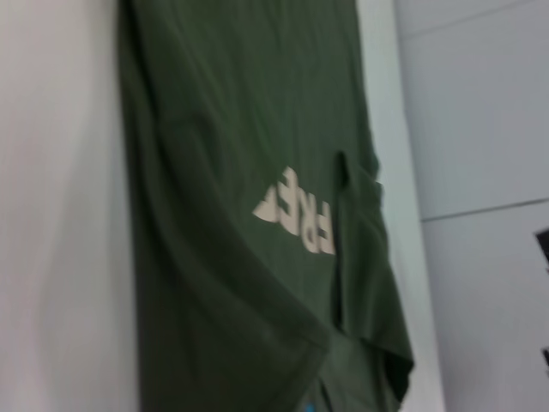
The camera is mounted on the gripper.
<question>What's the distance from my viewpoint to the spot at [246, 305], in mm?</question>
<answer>About 228 mm from the camera.</answer>
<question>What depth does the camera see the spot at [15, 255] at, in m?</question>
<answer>0.16 m from the camera.</answer>
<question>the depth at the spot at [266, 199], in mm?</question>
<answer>Its depth is about 331 mm.</answer>
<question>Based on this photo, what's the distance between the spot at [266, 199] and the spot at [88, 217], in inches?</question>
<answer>Roughly 6 in.</answer>
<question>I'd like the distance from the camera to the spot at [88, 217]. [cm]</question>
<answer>Roughly 19 cm.</answer>
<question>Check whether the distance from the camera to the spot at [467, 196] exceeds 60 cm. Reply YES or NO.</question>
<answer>YES.</answer>
